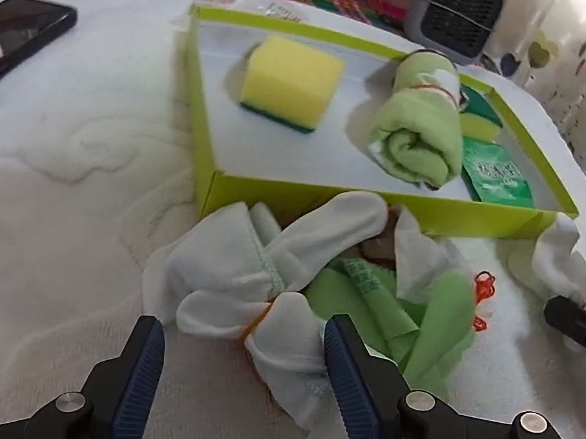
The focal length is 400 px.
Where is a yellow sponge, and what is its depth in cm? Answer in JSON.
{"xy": [291, 81], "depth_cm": 20.2}
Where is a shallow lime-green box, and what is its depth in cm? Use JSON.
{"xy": [248, 157], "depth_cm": 19.9}
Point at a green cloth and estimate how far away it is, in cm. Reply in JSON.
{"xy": [428, 337], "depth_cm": 13.1}
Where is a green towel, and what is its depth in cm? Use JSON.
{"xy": [417, 131], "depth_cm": 19.6}
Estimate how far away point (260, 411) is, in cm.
13.1
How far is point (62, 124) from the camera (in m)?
0.186
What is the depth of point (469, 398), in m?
0.152
